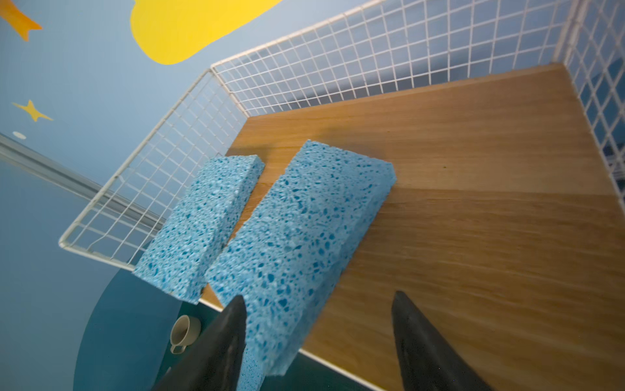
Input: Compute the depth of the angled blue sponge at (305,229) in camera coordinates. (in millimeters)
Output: Maybe 133 mm.
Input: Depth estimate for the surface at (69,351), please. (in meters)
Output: 0.527 m, roughly.
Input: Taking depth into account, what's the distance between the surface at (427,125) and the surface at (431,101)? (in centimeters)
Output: Somewhere around 2.4 cm.
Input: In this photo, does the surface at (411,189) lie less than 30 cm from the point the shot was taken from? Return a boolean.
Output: True
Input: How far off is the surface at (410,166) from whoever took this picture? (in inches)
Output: It's 5.9 in away.
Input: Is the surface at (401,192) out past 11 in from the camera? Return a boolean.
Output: False
